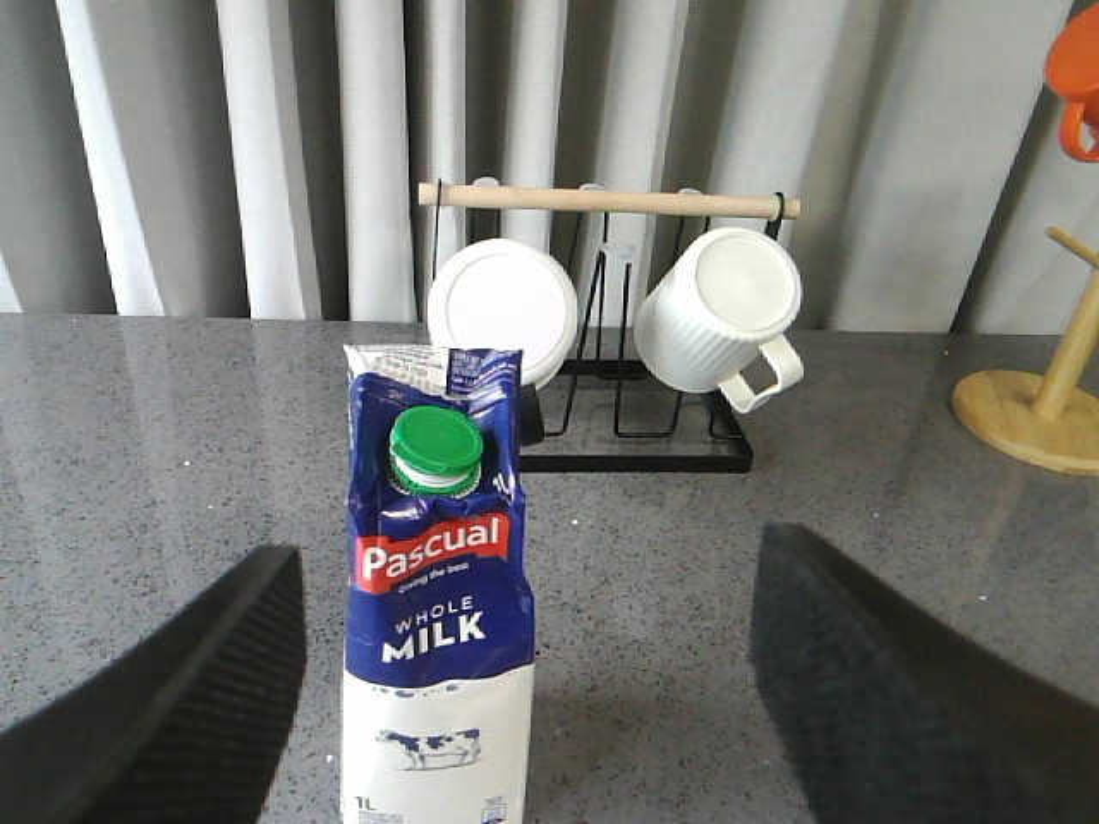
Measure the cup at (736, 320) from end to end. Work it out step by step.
Physical span ≈ 11.3 cm
Opposite edges: (680, 390), (789, 257)
Span in pixels = sqrt((789 - 680)^2 + (390 - 257)^2) = 172 px
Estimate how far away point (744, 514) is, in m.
0.548
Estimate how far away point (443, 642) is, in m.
0.288
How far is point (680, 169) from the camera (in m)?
0.717
